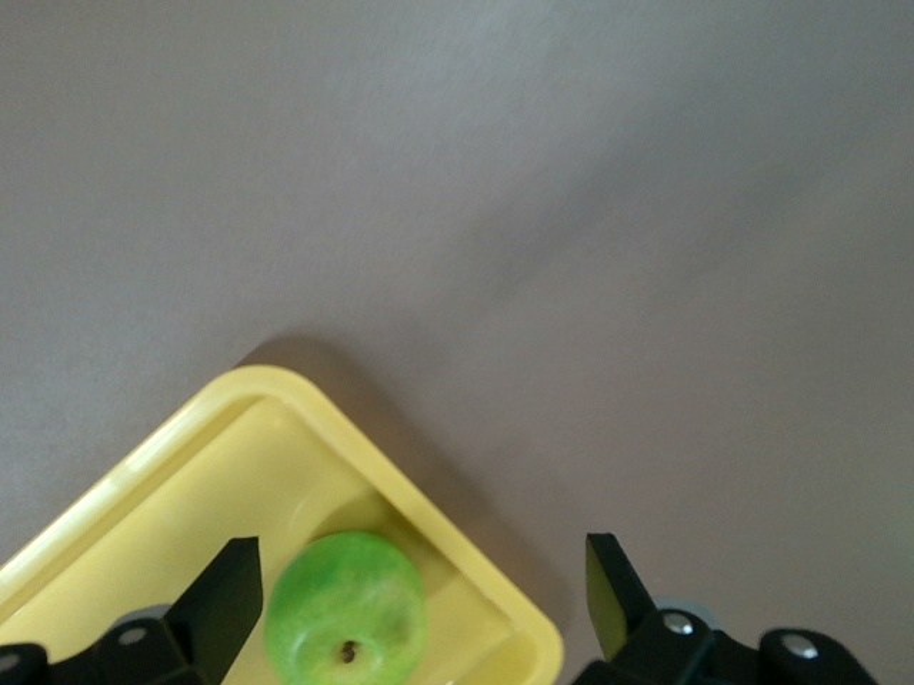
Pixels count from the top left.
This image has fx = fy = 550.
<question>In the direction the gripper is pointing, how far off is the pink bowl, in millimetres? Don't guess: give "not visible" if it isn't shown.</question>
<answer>not visible</answer>
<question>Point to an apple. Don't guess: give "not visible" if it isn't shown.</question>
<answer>column 347, row 611</answer>
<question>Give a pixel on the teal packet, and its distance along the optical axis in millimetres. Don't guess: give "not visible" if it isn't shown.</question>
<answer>not visible</answer>
